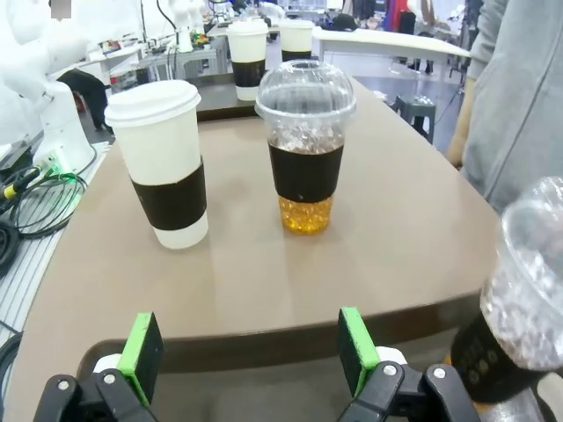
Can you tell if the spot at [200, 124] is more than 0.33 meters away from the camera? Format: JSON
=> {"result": true}
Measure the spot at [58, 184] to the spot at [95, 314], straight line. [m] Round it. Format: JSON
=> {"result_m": 0.63}
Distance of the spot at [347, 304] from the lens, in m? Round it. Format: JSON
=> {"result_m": 0.28}
